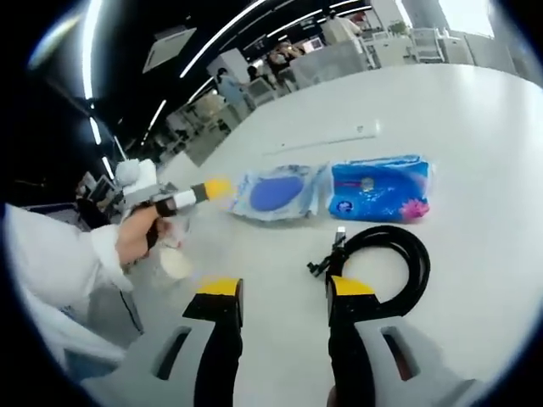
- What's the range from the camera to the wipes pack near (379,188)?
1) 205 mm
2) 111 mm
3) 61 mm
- 1)
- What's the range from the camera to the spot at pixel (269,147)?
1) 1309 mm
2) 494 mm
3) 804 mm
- 2)
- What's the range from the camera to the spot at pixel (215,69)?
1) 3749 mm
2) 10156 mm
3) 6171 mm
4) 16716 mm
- 1)
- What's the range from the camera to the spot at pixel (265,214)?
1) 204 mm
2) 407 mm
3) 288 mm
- 3)
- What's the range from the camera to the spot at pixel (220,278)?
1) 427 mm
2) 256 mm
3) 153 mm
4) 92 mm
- 2)
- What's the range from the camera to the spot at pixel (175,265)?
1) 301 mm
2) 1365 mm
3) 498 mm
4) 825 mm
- 1)
